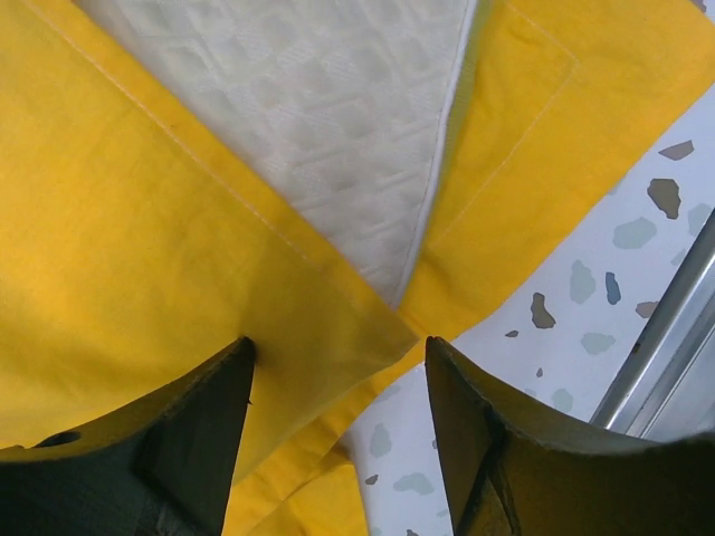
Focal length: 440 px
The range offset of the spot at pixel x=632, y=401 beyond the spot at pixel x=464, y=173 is 28 mm.
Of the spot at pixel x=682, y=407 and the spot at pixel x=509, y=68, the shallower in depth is the spot at pixel x=509, y=68.
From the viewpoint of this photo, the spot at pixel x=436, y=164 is 140 mm away.
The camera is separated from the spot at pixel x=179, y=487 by 84 mm.
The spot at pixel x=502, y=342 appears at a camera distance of 214 mm.
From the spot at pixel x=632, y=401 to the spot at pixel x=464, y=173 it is 144 mm.
